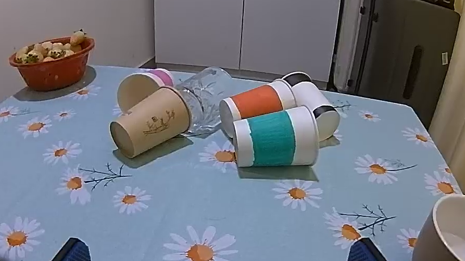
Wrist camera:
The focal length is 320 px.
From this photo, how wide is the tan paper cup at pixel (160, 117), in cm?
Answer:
5.7 cm
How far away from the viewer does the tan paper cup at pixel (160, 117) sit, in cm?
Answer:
38.2 cm
